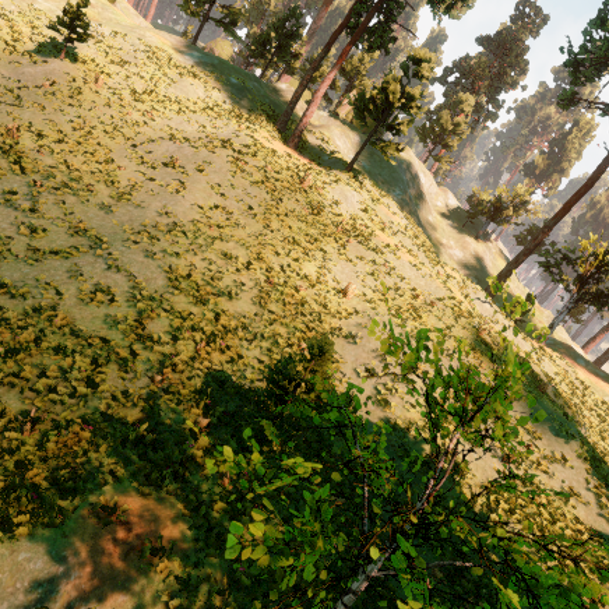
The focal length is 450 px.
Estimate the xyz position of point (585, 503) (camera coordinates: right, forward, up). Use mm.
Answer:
(9614, 15029, -6802)

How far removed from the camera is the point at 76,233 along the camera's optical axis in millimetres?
16181

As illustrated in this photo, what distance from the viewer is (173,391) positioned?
12122mm

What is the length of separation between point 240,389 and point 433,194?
4382 centimetres

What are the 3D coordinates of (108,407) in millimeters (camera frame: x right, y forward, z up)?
(-4889, 11187, -2563)

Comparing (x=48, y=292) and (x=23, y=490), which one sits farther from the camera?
(x=48, y=292)

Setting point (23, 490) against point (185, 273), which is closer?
point (23, 490)

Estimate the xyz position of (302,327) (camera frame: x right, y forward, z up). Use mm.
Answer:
(-75, 16665, -866)

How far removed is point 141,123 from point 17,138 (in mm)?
6766

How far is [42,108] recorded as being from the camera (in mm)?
22063

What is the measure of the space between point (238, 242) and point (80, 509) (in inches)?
461

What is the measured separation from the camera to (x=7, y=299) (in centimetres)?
1317

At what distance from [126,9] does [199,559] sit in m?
60.4

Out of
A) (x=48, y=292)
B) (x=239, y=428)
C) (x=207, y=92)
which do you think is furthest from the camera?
(x=207, y=92)

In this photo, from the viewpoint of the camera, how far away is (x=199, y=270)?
16.5m

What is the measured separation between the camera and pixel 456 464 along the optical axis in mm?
14227

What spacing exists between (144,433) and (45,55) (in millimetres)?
25430

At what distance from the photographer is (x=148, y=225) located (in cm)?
1764

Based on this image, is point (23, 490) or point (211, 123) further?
point (211, 123)

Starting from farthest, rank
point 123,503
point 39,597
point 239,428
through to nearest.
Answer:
1. point 239,428
2. point 123,503
3. point 39,597

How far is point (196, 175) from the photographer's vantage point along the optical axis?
21052 mm

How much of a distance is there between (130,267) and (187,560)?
9.81 m

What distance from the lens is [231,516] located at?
9990 mm
